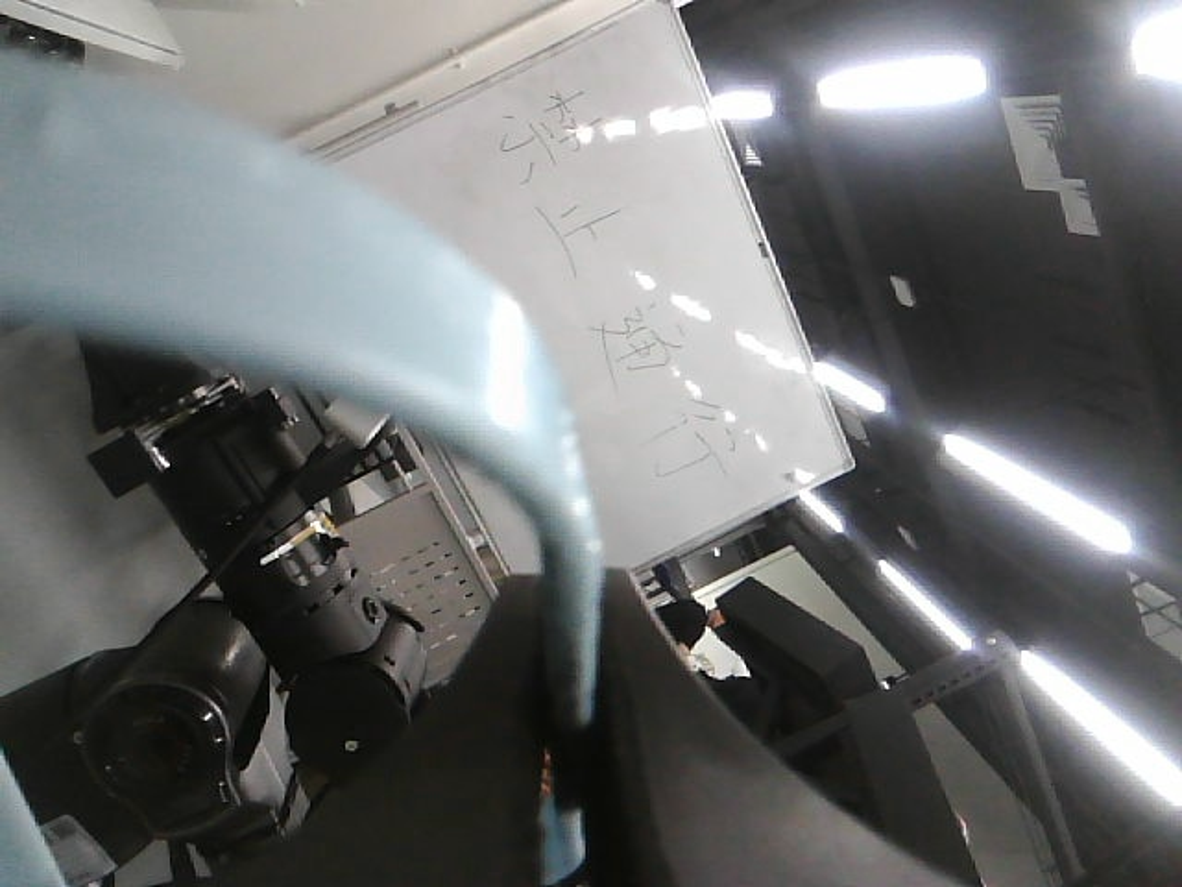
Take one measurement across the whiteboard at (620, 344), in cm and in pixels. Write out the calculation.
Actual span ≈ 114.5 cm
Endpoints: (498, 76), (708, 537)
Apparent span = √((708 − 498)² + (537 − 76)²) = 507 px
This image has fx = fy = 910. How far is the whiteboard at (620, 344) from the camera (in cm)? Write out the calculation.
Distance = focal length × actual span ÷ apparent span = 910 × 114.5 ÷ 507 = 205.5 cm
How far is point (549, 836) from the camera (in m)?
0.108
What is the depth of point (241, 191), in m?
0.067
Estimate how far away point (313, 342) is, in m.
0.066
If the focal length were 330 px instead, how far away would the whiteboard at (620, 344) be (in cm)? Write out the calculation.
Distance = focal length × actual span ÷ apparent span = 330 × 114.5 ÷ 507 = 74.5 cm
